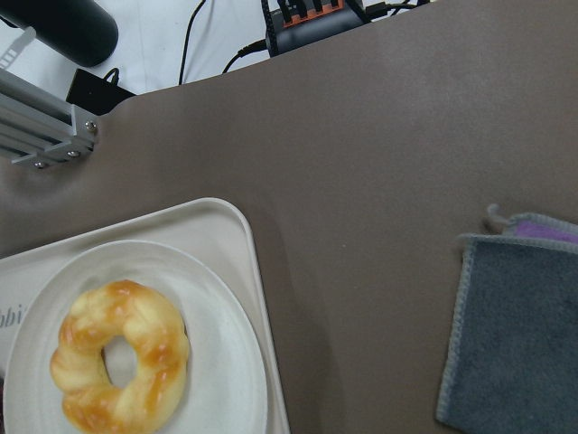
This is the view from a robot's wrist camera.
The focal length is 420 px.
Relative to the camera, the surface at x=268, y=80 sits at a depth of 0.31 meters.
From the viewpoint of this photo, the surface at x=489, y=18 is 0.27 meters away.
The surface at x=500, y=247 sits 0.24 meters from the camera.
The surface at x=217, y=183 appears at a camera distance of 0.31 meters.
